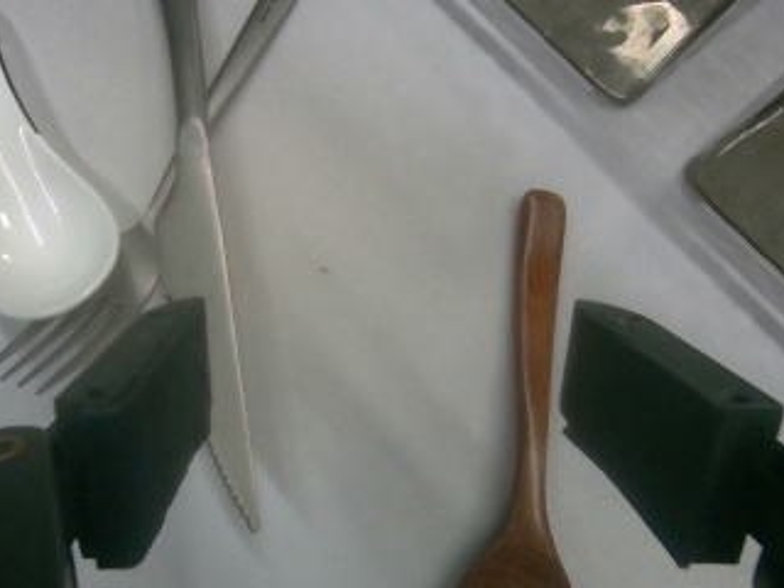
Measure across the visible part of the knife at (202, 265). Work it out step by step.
Actual size ≈ 1.9 cm
Opposite edges: (163, 271), (226, 263)
Apparent size = √((226 − 163)² + (271 − 263)²) = 64 px
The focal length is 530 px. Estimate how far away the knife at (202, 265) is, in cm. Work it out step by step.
Distance = focal length × actual size ÷ apparent size = 530 × 1.9 ÷ 64 = 15.7 cm
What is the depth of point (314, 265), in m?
0.183
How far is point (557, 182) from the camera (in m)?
0.200
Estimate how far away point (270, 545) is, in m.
0.157
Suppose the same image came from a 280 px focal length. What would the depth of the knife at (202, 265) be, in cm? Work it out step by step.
Distance = focal length × actual size ÷ apparent size = 280 × 1.9 ÷ 64 = 8.3 cm
